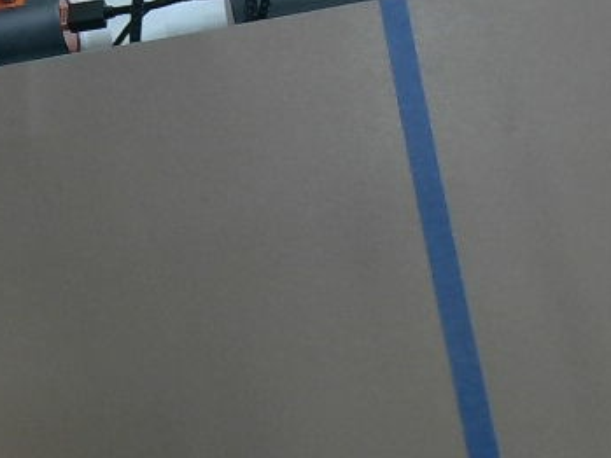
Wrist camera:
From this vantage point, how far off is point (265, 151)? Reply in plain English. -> Measured from the camera, point (265, 151) is 29.1 cm away.
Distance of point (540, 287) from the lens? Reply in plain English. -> Measured from the camera, point (540, 287) is 27.5 cm away.
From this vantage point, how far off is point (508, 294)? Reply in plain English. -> The depth of point (508, 294) is 27.4 cm.
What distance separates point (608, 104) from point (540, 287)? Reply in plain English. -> Taking depth into account, point (608, 104) and point (540, 287) are 7.2 cm apart.
